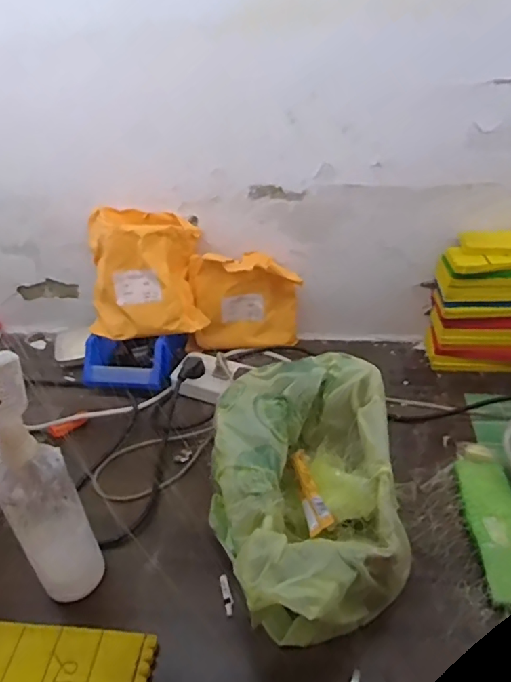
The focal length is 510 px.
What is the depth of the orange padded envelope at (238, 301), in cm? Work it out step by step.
Endpoints: (189, 282), (302, 282)
True span: about 18.3 cm
Span in pixels = 302 - 189 = 113 px
Distance = focal length * true span / span in pixels = 510 * 18.3 / 113 = 82.6 cm
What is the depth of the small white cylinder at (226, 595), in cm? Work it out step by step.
Endpoints: (222, 573), (231, 616)
True span: about 4.5 cm
Span in pixels = sqrt((231 - 222)^2 + (616 - 573)^2) = 44 px
Distance = focal length * true span / span in pixels = 510 * 4.5 / 44 = 52.2 cm
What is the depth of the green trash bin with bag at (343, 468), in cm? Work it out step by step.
Endpoints: (308, 357), (308, 646)
True span: about 31.8 cm
Span in pixels = 646 - 357 = 289 px
Distance = focal length * true span / span in pixels = 510 * 31.8 / 289 = 56.1 cm
